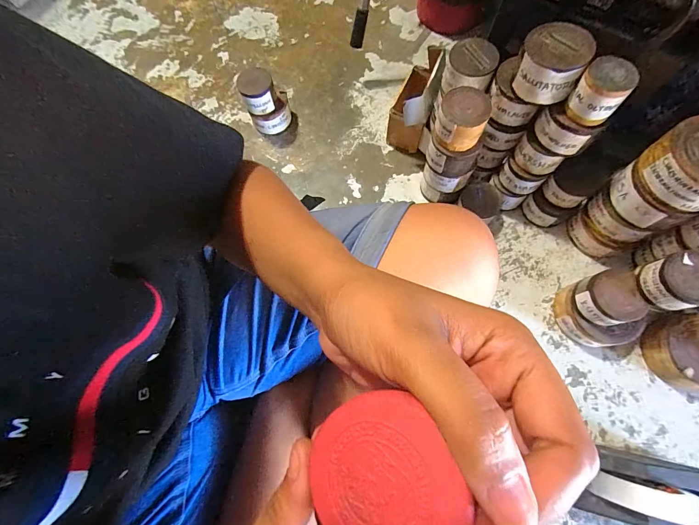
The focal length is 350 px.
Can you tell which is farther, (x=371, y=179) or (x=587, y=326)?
(x=371, y=179)

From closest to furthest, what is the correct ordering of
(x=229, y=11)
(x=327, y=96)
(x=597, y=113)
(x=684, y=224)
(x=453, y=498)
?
(x=453, y=498)
(x=597, y=113)
(x=684, y=224)
(x=327, y=96)
(x=229, y=11)

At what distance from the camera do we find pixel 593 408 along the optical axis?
19.95 inches

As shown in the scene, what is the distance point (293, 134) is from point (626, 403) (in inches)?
28.10

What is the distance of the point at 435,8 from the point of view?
716mm

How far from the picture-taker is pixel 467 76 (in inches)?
18.11

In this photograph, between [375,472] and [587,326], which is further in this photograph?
[587,326]

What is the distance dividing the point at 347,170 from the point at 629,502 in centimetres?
59.6

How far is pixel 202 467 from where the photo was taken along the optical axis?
37.5cm

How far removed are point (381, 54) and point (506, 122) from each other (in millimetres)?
408

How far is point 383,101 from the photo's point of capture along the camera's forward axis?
0.694 metres

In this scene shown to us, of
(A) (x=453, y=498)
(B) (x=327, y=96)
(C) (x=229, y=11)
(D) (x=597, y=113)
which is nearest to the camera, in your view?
(A) (x=453, y=498)

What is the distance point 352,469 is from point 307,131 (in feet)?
2.174

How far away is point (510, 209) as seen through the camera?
1.976 feet

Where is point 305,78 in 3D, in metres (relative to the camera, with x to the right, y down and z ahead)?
(-0.092, -0.386, 0.727)

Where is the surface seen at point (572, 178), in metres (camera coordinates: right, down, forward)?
(0.376, -0.142, 0.586)

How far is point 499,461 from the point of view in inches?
3.64

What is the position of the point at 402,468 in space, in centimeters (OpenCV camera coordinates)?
(1.6, 6.4, 10.7)

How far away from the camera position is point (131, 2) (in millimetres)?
832

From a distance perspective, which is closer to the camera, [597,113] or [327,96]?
[597,113]

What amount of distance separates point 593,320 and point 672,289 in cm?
9.5

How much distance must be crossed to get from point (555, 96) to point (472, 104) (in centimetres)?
9.5

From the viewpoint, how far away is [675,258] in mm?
413
